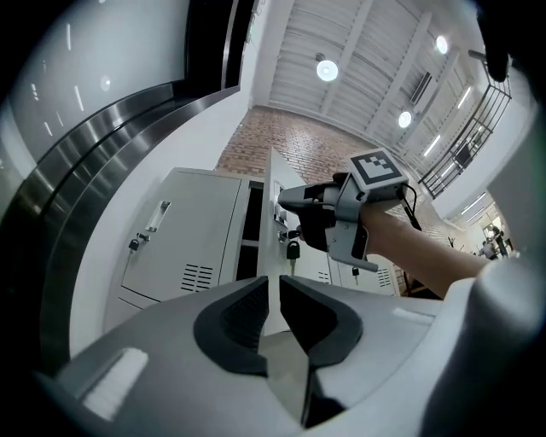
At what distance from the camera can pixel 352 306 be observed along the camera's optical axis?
0.181ft

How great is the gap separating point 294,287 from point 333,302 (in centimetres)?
3.2

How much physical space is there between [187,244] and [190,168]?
311 millimetres

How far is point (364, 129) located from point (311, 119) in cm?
202.3

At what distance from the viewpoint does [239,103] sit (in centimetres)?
135.9

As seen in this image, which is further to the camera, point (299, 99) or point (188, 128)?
point (299, 99)

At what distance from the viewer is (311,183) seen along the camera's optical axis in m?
1.23

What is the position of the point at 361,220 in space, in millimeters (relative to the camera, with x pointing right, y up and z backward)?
(105, -4, -137)

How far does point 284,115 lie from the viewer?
2.42m

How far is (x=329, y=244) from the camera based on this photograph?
5.84 inches

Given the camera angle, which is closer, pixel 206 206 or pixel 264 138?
pixel 206 206

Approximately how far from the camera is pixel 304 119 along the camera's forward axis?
261.3 centimetres

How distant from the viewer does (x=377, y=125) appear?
9.624 ft

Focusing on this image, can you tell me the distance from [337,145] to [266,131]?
52.47 inches

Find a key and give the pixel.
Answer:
[292, 250]

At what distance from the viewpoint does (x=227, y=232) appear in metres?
0.33

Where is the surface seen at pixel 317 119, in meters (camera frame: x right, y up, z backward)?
(1.226, 2.735, -2.969)
